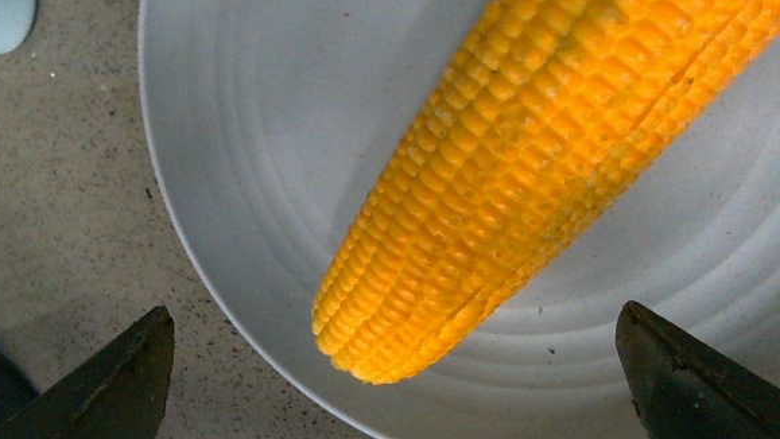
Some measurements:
gripper move toward the corn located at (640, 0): 4.4 centimetres to the right, then 5.3 centimetres up, then 2.4 centimetres forward
